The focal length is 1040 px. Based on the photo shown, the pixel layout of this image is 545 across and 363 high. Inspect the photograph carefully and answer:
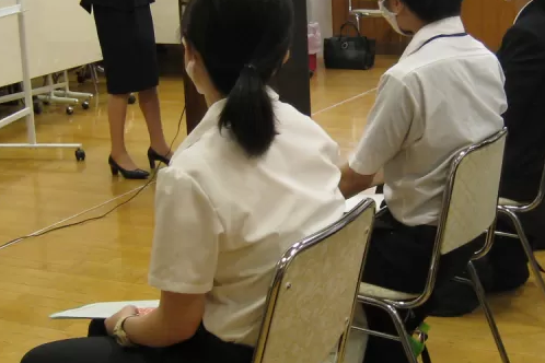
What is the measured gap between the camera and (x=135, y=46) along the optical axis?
498 centimetres

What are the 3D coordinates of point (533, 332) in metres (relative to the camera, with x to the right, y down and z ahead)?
(0.81, 0.47, 3.19)

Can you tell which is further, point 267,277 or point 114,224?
point 114,224

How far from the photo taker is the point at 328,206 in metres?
1.92

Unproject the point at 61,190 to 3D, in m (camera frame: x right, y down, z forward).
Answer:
(-0.97, 0.04, 5.03)

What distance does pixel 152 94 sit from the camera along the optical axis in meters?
5.13

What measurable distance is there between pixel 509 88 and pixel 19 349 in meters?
1.69

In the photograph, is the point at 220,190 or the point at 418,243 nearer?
the point at 220,190

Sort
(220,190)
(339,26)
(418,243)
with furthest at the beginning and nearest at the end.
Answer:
(339,26), (418,243), (220,190)

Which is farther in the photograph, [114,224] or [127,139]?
[127,139]

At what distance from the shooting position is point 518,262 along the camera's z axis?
3496 mm

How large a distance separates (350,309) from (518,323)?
55.5 inches

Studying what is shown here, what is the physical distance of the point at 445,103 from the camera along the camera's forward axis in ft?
8.04

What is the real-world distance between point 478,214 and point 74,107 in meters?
4.77

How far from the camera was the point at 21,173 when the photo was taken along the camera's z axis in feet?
17.7

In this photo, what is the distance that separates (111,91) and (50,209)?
0.66 meters

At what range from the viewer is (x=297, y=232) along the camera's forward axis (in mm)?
1842

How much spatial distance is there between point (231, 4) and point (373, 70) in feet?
21.0

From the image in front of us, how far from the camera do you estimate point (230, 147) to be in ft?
5.86

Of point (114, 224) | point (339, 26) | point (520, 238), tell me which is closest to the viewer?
point (520, 238)

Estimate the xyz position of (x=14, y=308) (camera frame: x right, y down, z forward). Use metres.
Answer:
(-0.85, 0.43, 3.64)

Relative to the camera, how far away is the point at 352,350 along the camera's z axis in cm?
265

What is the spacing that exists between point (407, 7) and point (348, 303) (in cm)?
91
